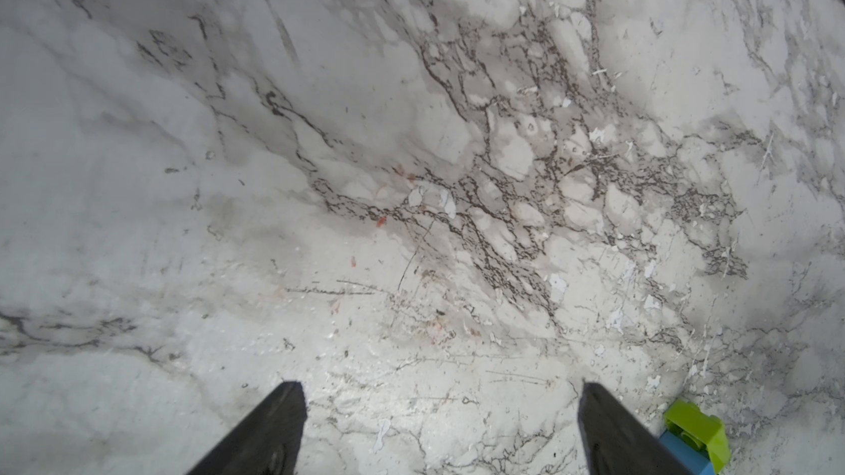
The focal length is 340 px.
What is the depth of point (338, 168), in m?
0.15
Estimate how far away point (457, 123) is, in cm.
17.0
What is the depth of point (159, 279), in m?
0.13
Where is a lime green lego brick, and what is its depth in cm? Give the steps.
Position in the image: (698, 428)
Edges: (689, 445), (715, 416)
Size in pixels = √((715 − 689)² + (445 − 416)²) = 39 px
Actual size ≈ 2.8 cm
Distance = focal length × actual size / size in pixels = 340 × 2.8 / 39 = 24.4 cm
